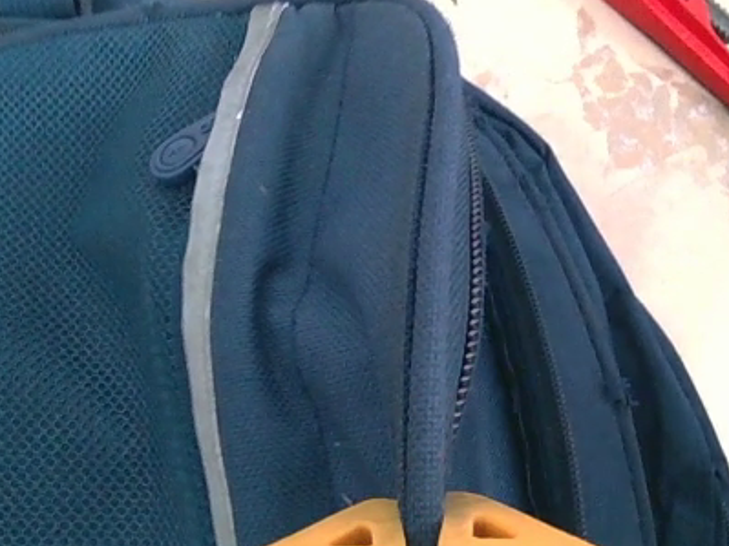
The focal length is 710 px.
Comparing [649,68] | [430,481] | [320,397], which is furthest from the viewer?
[649,68]

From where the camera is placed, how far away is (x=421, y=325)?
9.2 centimetres

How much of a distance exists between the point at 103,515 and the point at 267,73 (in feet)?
0.381

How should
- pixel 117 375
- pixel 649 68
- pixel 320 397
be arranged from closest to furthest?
1. pixel 320 397
2. pixel 117 375
3. pixel 649 68

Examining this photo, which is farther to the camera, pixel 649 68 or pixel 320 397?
pixel 649 68

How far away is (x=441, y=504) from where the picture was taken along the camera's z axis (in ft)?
0.270

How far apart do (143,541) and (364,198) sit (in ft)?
0.331

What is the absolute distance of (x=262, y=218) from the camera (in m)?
0.165

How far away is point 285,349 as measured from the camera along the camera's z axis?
0.155 meters

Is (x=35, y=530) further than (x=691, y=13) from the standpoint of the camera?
No

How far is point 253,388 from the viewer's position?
6.04 inches

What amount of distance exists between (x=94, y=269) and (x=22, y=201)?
0.099 ft

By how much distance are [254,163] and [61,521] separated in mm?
98

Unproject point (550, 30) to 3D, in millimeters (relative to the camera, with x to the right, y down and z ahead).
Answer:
(111, -145, 417)

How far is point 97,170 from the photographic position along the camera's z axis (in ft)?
0.683

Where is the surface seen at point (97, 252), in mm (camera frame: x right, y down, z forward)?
(-73, -6, 199)

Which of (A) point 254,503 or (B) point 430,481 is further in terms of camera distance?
(A) point 254,503

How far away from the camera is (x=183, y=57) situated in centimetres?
21.5

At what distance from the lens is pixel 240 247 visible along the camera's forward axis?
162 mm

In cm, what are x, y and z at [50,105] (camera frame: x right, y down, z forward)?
(-9.2, -5.0, 21.5)

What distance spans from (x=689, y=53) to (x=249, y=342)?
38.6cm

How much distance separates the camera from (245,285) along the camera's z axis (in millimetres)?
159
